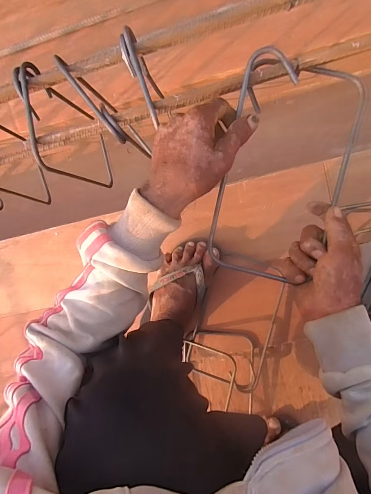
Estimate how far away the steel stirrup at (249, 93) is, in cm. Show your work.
Endpoints: (311, 65), (257, 276)
Real size: about 25.8 cm
Size in pixels = sqrt((311 - 257)^2 + (276 - 65)^2) = 218 px
Focal length: about 310 px
Distance = focal length * real size / size in pixels = 310 * 25.8 / 218 = 36.7 cm
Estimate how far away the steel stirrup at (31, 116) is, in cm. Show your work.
Endpoints: (13, 78), (114, 182)
Real size: about 23.3 cm
Size in pixels = sqrt((114 - 13)^2 + (182 - 78)^2) = 145 px
Distance = focal length * real size / size in pixels = 310 * 23.3 / 145 = 49.8 cm
